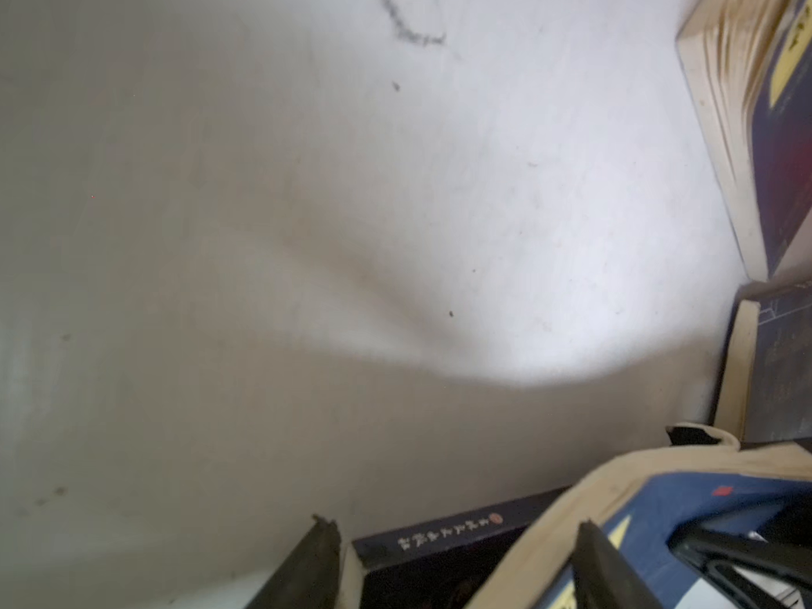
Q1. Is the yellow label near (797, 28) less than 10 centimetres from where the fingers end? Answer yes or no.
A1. no

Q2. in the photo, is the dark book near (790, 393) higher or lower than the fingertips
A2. higher

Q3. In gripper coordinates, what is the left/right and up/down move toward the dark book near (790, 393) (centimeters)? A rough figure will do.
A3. right by 20, down by 5

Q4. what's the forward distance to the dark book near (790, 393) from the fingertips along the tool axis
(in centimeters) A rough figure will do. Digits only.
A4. 12

